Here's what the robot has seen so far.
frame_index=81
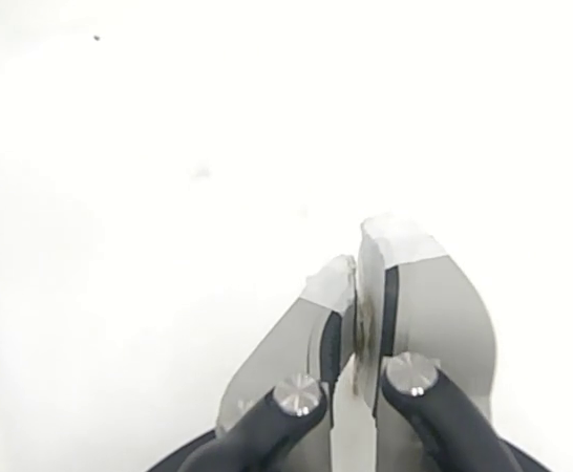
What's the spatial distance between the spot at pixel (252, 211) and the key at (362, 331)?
~0.096 m
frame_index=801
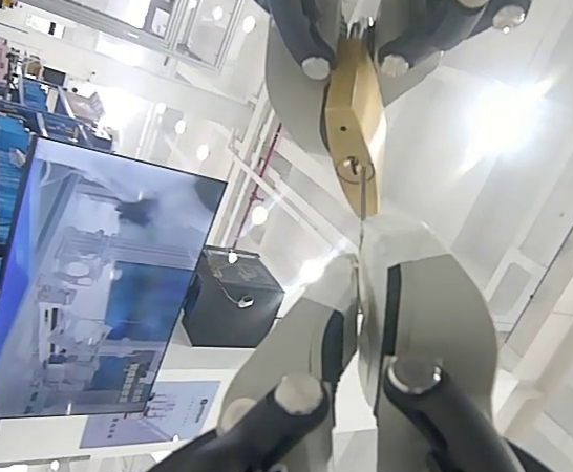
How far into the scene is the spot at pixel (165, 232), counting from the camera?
It's 2.277 m away.
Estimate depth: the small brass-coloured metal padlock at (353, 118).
I'd estimate 0.135 m.
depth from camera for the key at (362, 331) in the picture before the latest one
Around 0.114 m.
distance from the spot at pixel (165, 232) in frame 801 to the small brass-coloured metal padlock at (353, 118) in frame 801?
Around 2.205 m, point to point.
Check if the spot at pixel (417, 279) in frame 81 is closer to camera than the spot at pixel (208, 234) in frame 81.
yes
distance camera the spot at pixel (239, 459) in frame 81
It's roughly 0.075 m from the lens.
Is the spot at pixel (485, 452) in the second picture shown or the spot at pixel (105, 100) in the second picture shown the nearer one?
The spot at pixel (485, 452) in the second picture shown, by the look of it.
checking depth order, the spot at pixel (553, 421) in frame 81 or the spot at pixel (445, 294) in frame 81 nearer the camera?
The spot at pixel (445, 294) in frame 81, it seems.
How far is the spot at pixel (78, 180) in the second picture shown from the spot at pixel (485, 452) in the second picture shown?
Somewhere around 2.114 m.
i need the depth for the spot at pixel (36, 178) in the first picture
I'd say 0.202 m.
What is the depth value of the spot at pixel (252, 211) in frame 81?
It's about 0.200 m away.
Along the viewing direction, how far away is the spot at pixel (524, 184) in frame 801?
Depth: 3.367 m.
